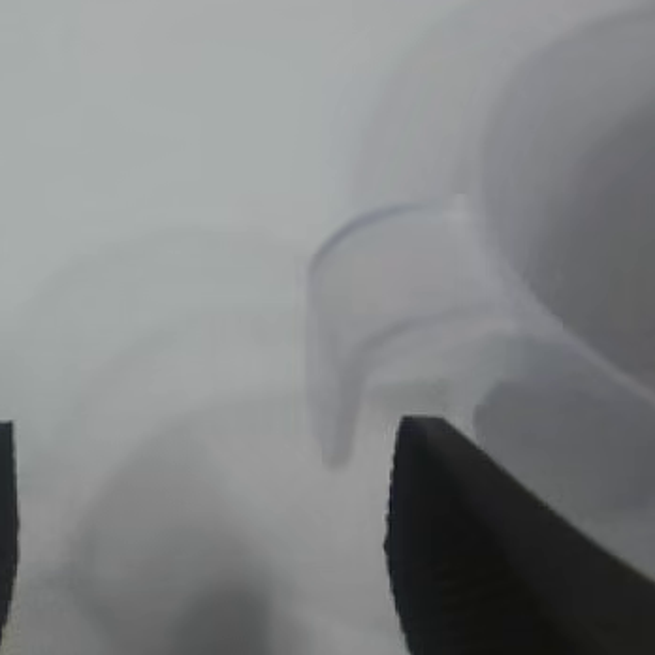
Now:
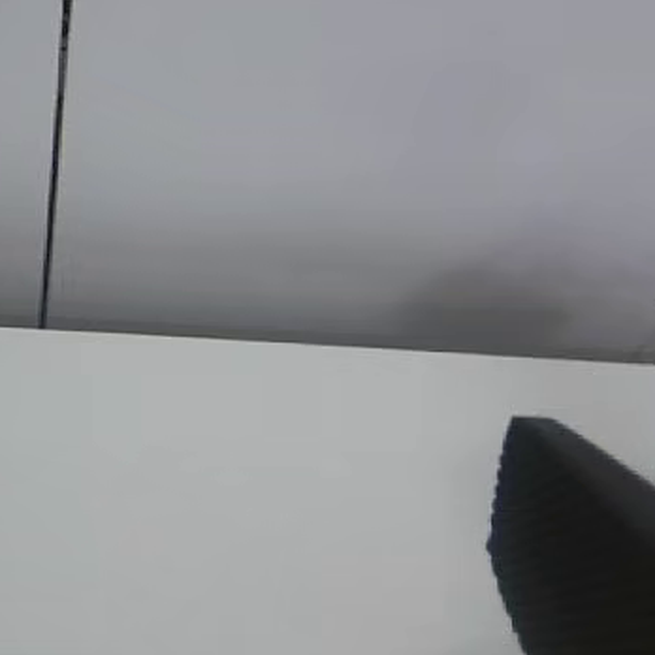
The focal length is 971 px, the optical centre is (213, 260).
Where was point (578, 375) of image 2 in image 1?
out of view
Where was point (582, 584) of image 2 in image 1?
on the gripper
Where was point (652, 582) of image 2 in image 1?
on the gripper
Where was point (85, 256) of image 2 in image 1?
out of view
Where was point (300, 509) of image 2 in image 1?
out of view
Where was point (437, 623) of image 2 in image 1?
out of view
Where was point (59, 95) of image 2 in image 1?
out of view
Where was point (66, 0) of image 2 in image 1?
out of view
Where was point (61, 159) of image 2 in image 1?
out of view
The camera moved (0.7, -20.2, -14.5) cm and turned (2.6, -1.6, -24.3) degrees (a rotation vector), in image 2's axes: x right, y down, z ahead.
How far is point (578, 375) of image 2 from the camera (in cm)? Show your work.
Match in image 1: out of view, so can't triangulate
Depth ≈ 57.8 cm
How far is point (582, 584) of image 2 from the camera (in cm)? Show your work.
Match in image 1: it moves with the camera, so can't triangulate
Depth ≈ 10.0 cm
